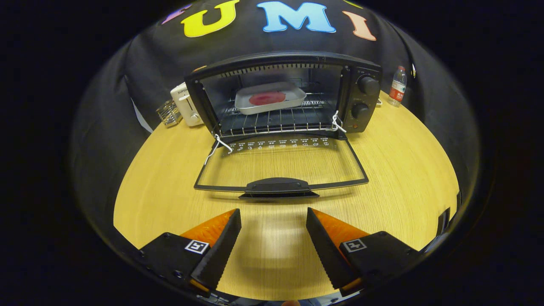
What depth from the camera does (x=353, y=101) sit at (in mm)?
193

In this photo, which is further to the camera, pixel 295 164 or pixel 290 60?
pixel 295 164

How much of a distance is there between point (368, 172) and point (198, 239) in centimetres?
26.4

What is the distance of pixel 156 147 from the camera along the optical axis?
0.35 metres

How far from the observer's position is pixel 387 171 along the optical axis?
0.20 meters

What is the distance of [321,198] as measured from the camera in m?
0.19

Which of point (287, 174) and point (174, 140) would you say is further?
point (174, 140)

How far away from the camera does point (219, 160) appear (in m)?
0.26

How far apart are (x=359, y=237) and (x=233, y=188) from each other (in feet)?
0.51

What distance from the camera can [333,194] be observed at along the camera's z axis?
0.20 meters

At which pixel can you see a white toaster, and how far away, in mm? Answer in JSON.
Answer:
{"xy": [187, 104], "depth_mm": 290}

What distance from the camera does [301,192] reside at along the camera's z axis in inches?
6.32

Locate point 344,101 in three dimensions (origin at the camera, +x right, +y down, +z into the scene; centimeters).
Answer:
(11.9, -11.2, 19.9)

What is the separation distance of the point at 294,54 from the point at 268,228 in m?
0.28

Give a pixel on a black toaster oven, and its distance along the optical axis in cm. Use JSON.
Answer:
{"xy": [361, 74], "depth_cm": 14.4}

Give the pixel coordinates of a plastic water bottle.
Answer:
[398,86]

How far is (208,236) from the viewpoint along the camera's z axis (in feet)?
0.27

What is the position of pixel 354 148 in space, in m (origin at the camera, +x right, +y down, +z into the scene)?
(0.158, -0.023, 0.247)

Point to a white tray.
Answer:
(297, 97)

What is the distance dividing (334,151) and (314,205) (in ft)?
0.41

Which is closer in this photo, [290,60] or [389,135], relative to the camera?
[290,60]

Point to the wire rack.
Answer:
[276, 121]

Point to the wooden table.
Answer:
(403, 170)
